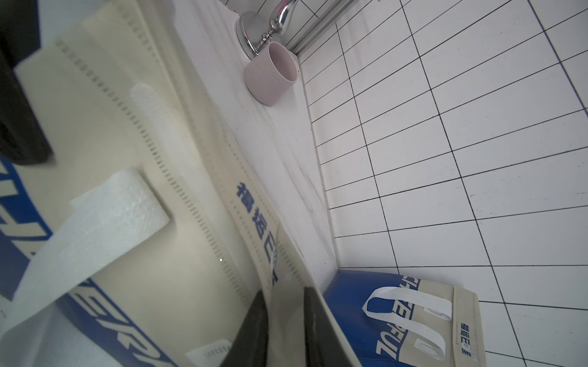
(1) How far must the jaws travel forward to reach the level of the white handle @ (399, 293), in millimetres? Just the number.
Solution: 190
(2) would 300 millimeters of forward travel leave the gripper short of the bag @ (409, 321)
Answer yes or no.
Solution: no
(3) Lateral shift needed to align the end effector with the white handle @ (399, 293), in millimetres? Just the number. Positive means right.
Solution: 205
(4) Looking at the image, is the bag @ (409, 321) situated on the gripper's left or right?
Solution: right
